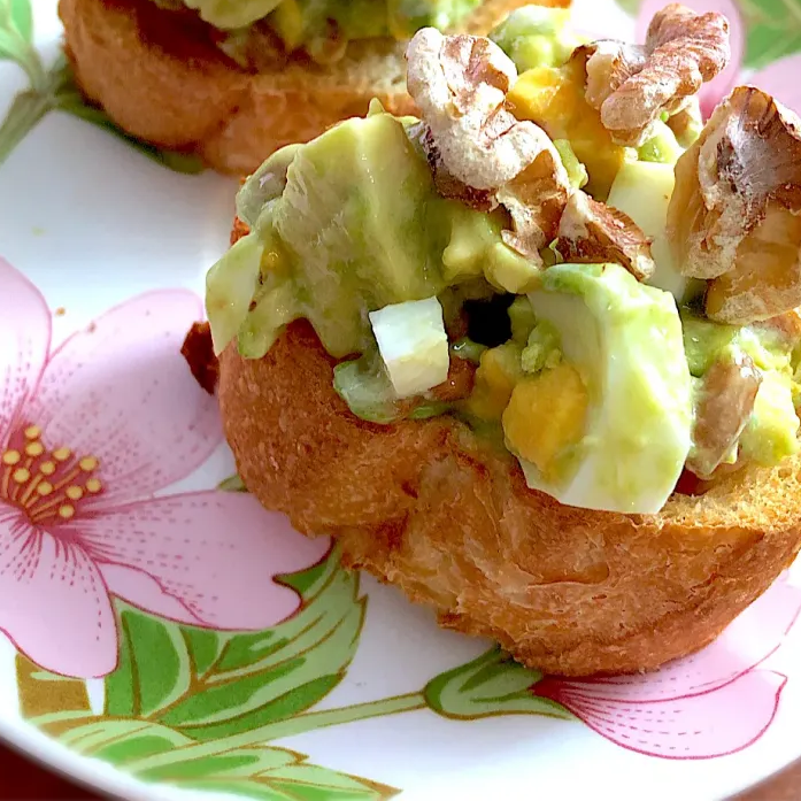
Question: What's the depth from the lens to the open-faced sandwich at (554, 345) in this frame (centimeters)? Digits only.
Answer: 20.1

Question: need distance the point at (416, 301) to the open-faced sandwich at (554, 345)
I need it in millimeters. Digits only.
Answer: 17

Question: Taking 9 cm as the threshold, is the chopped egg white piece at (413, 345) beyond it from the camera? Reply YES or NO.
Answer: YES

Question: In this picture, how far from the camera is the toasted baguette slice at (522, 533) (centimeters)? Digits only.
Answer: 21.0

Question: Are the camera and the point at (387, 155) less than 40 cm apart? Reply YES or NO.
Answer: YES

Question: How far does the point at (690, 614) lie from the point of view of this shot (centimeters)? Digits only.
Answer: 21.6

